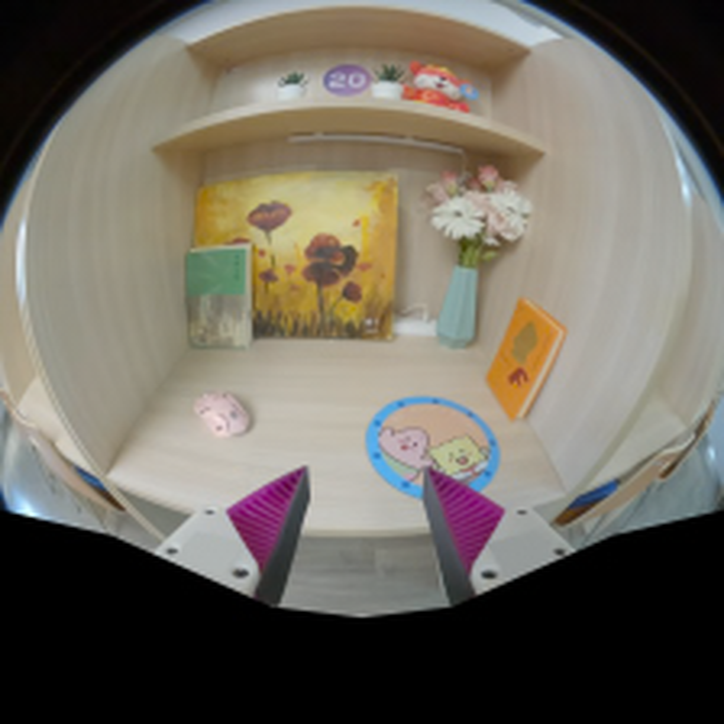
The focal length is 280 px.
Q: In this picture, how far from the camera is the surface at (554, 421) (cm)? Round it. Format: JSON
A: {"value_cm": 38}
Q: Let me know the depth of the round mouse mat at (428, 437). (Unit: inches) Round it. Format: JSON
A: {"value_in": 17}
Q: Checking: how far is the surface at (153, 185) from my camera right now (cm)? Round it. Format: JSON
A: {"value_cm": 34}
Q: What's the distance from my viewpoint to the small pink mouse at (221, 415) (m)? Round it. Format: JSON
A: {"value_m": 0.39}
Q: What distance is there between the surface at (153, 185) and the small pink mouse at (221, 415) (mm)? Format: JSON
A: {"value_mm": 468}
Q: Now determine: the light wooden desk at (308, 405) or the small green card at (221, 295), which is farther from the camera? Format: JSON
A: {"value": "small green card"}
